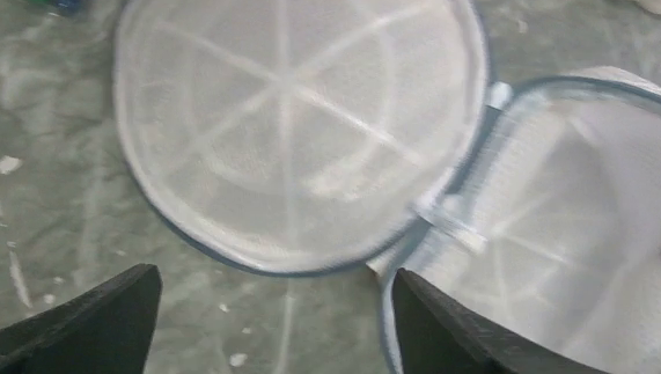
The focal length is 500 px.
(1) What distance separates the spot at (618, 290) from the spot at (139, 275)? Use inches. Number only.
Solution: 8.4
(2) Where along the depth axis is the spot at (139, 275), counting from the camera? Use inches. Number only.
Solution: 5.1
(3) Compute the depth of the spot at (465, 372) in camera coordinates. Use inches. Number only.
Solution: 3.4
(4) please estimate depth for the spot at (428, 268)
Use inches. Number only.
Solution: 8.5
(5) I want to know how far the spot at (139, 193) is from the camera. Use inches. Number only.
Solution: 9.0
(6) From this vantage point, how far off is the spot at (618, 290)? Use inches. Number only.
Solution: 9.3
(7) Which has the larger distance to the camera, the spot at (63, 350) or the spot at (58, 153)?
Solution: spot at (58, 153)
